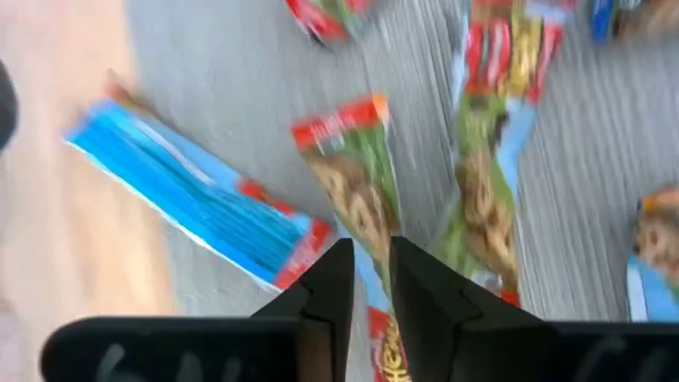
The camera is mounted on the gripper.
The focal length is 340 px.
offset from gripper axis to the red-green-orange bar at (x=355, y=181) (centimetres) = left by 0.5 and up by 1.1
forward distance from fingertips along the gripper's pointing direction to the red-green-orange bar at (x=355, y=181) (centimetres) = 4.1
